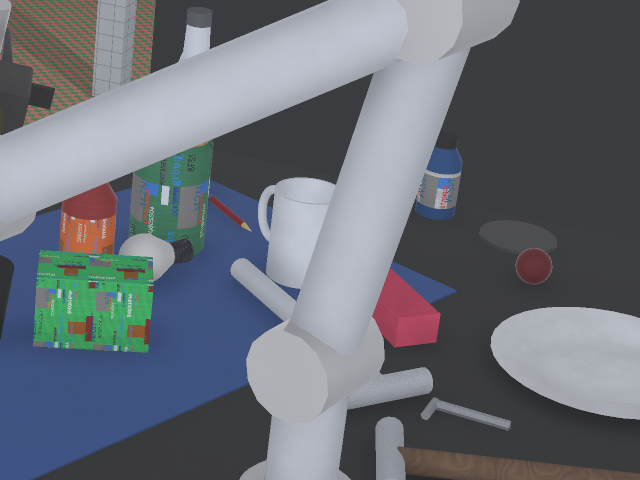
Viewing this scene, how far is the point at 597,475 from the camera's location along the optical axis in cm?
155.3

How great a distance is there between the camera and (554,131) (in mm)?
2180

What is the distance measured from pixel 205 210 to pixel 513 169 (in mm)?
485

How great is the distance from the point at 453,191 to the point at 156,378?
59.4 centimetres

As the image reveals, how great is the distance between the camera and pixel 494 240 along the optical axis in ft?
6.83

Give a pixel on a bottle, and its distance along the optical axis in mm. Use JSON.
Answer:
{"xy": [440, 180], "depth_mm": 2109}

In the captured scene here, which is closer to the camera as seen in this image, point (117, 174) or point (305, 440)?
point (117, 174)

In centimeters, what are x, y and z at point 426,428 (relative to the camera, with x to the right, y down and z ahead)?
(10.4, 18.3, 164.4)

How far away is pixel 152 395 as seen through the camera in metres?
1.64

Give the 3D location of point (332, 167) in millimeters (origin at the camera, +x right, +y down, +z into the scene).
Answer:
(17, -98, 2290)

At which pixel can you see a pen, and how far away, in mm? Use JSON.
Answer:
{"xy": [228, 212], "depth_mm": 2052}

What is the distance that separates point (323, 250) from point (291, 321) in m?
0.08

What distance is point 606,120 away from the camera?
2155mm

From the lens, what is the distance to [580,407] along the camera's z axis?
1.69m

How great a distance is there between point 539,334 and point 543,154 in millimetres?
416

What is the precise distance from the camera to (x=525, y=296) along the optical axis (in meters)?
1.95

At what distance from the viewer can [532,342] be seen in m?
1.82

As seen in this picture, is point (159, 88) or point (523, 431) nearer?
point (159, 88)

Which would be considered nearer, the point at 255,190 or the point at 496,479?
the point at 496,479
